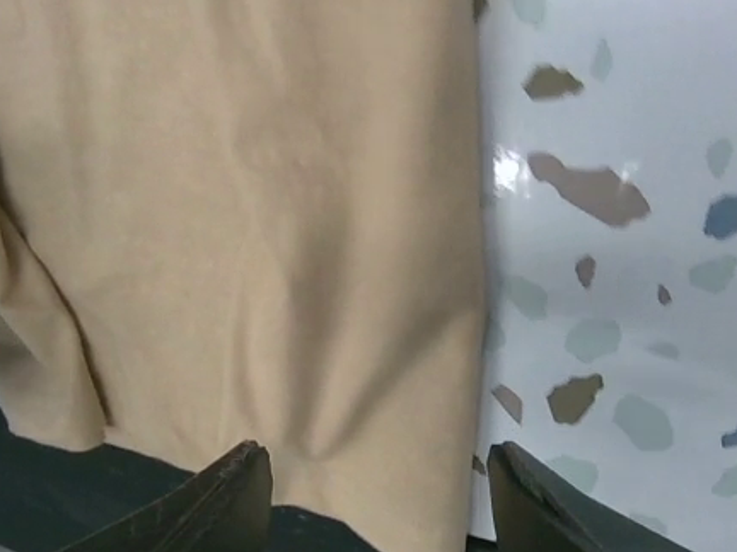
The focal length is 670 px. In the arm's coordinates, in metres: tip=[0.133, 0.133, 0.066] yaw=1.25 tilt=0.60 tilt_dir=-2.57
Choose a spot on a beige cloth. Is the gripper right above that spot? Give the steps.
Beige cloth: pixel (197, 166)
Spot straight below the gripper: (475, 344)
Gap right in the image ≈ -0.097 m
Gap up in the image ≈ 0.042 m
Image right, in the arm's axes = (cos(yaw), sin(yaw)) = (cos(1.25), sin(1.25)) = (0.315, 0.949)
Image up, in the arm's axes = (-sin(yaw), cos(yaw)) = (-0.949, 0.315)
Move = gap right * image right + gap up * image up = -0.097 * (0.315, 0.949) + 0.042 * (-0.949, 0.315) = (-0.070, -0.079) m
Goal = tip + move = (0.133, 0.133) + (-0.070, -0.079) = (0.063, 0.054) m
Length of the move = sqrt((-0.070)^2 + (-0.079)^2) = 0.106 m
Lined up (within 0.02 m)? 0.106 >= 0.02, so no
